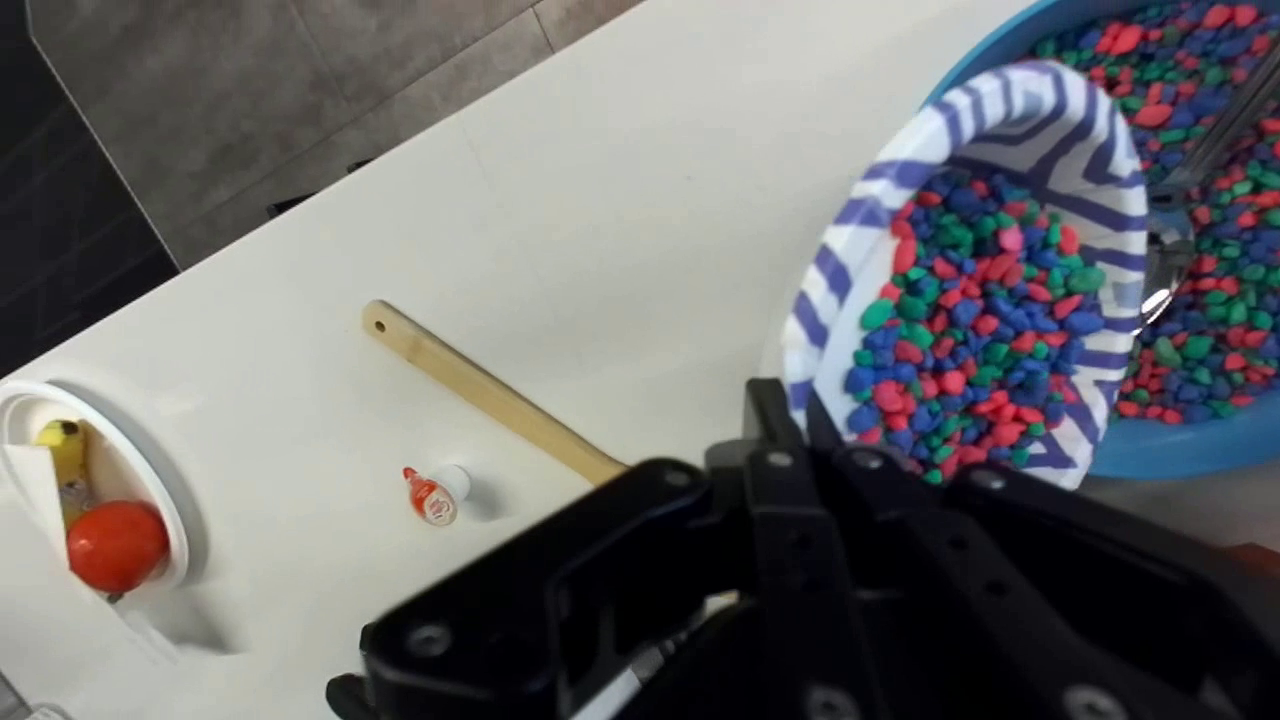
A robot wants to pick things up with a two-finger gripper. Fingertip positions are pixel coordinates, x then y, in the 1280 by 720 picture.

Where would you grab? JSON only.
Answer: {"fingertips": [[411, 450], [466, 517]]}

